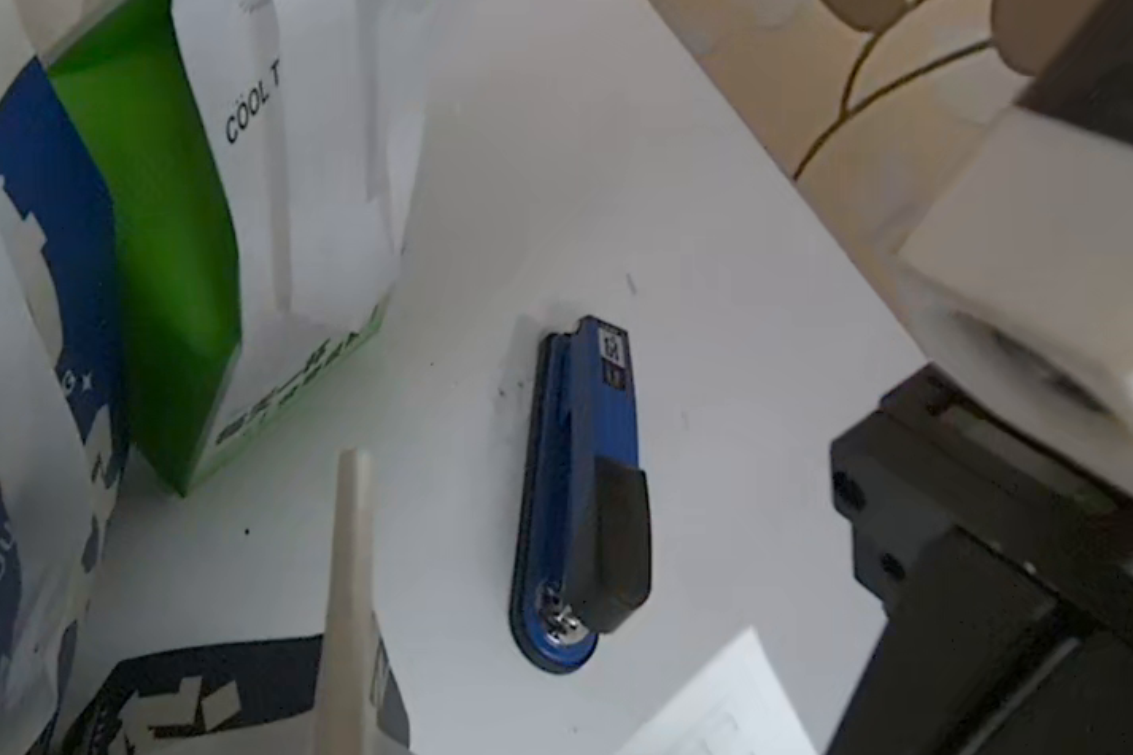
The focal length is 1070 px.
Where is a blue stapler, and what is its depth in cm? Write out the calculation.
Pixel: (579, 563)
Edge pixels: (572, 671), (609, 325)
Size in pixels = √((609 − 572)² + (671 − 325)²) = 348 px
Real size ≈ 14.9 cm
Distance = focal length × real size ÷ size in pixels = 1070 × 14.9 ÷ 348 = 45.8 cm
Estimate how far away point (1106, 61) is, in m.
0.114
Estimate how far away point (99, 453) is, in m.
0.330
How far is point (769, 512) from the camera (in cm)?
54.9
